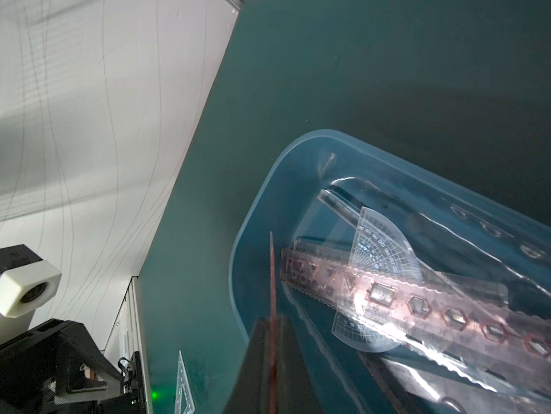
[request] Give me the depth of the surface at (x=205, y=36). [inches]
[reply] roughly 18.5 in
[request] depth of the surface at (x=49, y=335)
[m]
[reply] roughly 0.199 m
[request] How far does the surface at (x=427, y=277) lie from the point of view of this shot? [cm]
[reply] roughly 16.3 cm
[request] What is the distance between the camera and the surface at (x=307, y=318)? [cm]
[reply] roughly 22.7 cm
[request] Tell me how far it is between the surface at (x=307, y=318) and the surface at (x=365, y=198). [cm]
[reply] roughly 11.9 cm
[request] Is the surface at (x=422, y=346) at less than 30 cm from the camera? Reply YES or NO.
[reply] YES
